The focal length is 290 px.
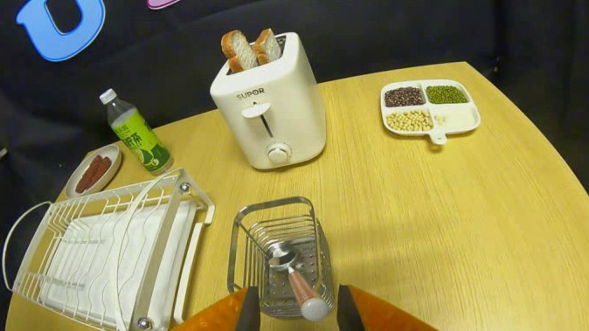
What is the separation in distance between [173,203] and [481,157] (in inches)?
15.64

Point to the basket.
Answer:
(280, 251)

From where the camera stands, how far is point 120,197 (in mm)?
491

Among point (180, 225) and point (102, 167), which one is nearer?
point (180, 225)

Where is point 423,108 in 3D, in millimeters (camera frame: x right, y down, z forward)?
(200, -103, 407)

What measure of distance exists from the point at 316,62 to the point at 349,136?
337 millimetres

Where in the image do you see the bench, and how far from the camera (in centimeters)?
(474,229), 25.1 centimeters

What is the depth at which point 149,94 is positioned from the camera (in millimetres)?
699

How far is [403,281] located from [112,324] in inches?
14.29

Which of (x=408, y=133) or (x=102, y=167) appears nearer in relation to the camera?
(x=408, y=133)

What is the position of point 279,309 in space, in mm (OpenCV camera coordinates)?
(-14, 141, 217)

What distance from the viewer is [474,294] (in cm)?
19.8

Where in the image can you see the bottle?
[135, 133]

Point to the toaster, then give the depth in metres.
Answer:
(270,106), 0.344 metres

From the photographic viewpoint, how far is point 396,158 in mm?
368

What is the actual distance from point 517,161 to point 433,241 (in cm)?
18.2

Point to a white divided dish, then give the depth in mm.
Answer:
[430, 108], 400 mm

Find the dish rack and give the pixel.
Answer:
(107, 251)

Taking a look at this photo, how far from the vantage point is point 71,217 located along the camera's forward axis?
48.9cm

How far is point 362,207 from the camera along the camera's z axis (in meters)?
0.323

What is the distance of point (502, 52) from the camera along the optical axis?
2.053 feet

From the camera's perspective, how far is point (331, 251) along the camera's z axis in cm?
29.1

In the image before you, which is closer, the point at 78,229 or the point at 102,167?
the point at 78,229
